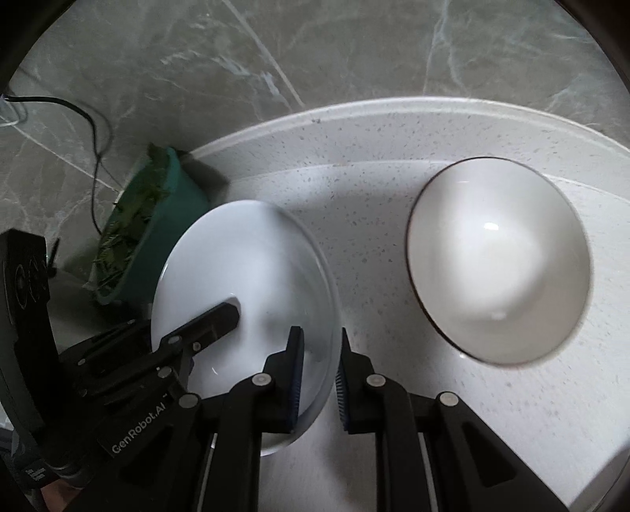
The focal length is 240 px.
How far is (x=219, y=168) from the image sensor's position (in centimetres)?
25.5

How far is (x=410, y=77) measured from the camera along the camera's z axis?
115mm

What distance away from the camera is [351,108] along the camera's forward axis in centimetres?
15.8

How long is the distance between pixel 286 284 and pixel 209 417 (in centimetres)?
10.2

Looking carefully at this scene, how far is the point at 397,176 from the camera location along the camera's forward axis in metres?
0.194

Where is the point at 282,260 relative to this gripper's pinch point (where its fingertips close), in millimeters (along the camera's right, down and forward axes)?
(-21, -44, 19)

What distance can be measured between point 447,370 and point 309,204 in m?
0.188

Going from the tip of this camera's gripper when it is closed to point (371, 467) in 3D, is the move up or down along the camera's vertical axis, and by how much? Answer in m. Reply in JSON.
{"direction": "down", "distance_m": 0.120}

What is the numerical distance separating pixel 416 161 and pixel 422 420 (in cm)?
20.0

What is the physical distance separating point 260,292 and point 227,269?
28 mm

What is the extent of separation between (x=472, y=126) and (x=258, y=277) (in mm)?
196

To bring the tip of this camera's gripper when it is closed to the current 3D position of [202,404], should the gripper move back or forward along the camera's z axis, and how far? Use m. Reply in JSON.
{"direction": "back", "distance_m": 0.062}

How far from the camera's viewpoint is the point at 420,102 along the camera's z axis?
0.134 meters

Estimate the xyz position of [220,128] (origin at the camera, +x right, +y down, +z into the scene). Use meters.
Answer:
(-0.097, -0.148, 0.203)

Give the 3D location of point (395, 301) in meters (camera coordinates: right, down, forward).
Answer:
(0.061, 0.022, 0.175)

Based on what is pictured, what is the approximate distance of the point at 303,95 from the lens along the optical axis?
0.509 feet

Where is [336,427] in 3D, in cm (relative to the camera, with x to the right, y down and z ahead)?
(1.7, 12.6, 16.6)

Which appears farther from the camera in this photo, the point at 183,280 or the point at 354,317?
the point at 354,317

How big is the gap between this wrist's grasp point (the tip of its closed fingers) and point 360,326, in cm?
6.3

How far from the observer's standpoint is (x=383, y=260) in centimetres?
18.6

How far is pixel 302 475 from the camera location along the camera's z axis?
0.162m

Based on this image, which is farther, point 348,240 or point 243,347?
point 348,240

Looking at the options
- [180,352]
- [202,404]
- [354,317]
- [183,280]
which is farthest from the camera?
[354,317]

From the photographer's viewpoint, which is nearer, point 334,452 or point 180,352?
point 180,352

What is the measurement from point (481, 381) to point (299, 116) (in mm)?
255

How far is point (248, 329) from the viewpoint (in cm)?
16.9

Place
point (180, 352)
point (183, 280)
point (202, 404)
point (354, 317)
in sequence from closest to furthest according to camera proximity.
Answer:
point (202, 404), point (180, 352), point (183, 280), point (354, 317)
